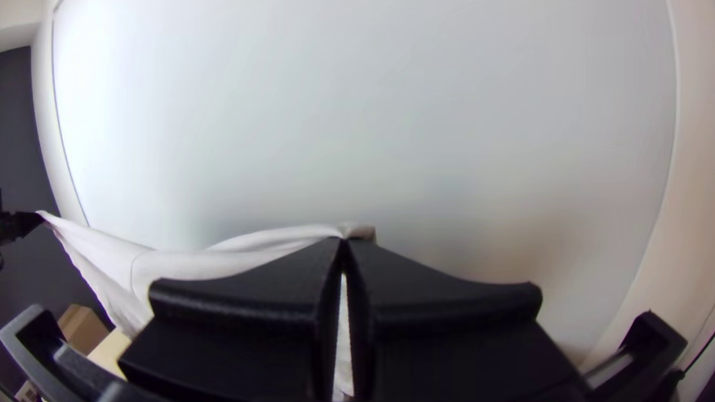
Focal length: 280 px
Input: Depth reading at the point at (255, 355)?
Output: 36 millimetres
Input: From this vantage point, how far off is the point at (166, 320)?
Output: 39 millimetres
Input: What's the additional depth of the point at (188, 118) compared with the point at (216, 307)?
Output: 197 millimetres
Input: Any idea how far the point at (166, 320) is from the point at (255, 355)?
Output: 19 millimetres
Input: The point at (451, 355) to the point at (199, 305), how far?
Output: 41 millimetres
